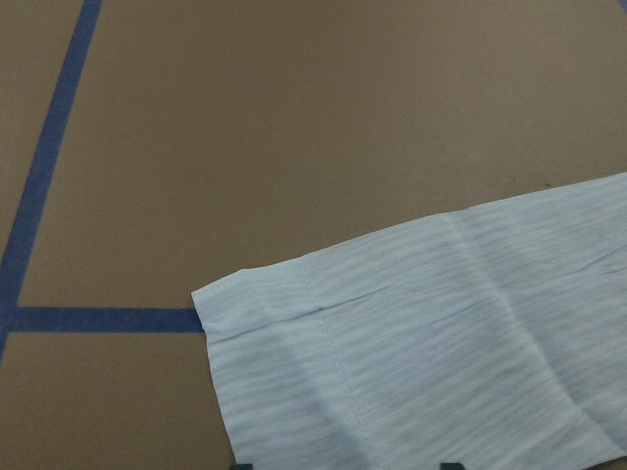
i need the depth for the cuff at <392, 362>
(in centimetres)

18.5 cm.

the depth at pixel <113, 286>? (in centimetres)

18.3 cm.

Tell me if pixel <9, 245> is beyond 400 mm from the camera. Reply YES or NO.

NO.

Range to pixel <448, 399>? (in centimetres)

18.2 cm.

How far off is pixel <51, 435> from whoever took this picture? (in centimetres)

15.4 cm.

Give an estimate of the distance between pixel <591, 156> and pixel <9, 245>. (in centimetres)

30.6 cm.

